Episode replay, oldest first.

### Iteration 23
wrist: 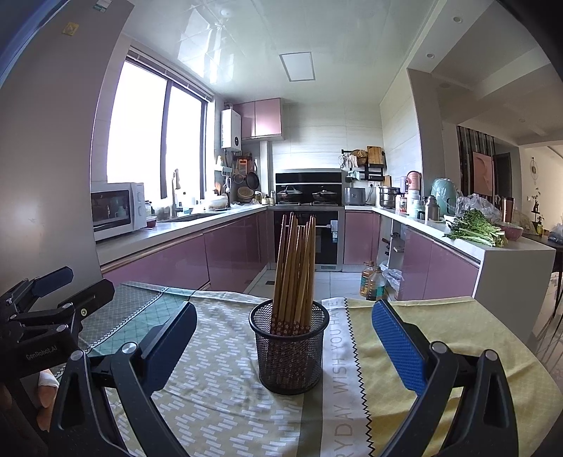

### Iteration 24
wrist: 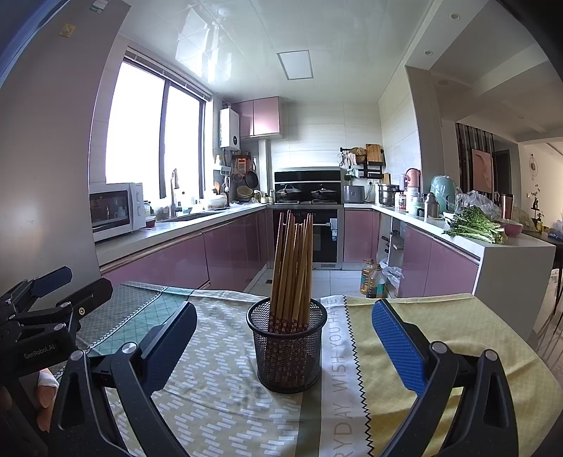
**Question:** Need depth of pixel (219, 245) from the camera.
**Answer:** 1.42 meters.

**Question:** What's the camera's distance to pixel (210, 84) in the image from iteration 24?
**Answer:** 1.91 meters.

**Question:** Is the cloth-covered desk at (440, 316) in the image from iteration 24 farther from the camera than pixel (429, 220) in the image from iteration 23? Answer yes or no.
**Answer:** No.

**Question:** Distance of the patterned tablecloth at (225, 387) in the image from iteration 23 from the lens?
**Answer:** 0.22 meters.

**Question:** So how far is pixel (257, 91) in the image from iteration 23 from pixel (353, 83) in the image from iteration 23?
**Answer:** 1.18 meters.

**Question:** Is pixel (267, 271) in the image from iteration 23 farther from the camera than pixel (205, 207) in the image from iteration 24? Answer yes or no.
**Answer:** Yes.

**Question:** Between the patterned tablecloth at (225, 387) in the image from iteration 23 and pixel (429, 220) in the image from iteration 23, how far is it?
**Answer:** 1.35 meters.

